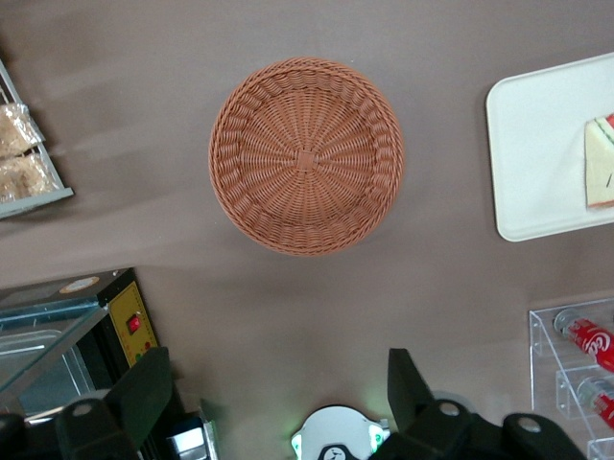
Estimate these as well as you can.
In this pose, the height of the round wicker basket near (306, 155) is 59 mm.
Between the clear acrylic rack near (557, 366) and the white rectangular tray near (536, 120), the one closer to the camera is the white rectangular tray.
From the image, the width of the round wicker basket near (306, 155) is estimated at 288 mm.
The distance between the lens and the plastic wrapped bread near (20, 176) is 576 mm.
